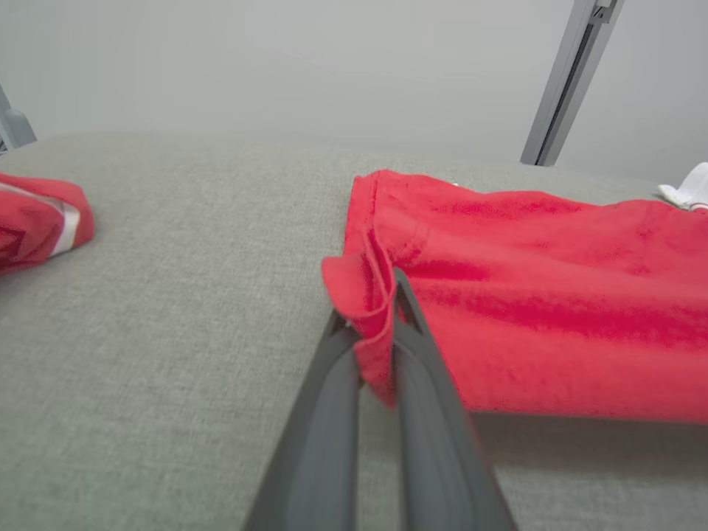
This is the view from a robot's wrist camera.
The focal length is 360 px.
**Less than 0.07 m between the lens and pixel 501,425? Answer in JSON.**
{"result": false}

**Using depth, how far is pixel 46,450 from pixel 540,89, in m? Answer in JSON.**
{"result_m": 0.676}

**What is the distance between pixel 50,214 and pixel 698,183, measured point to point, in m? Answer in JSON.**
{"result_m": 0.463}

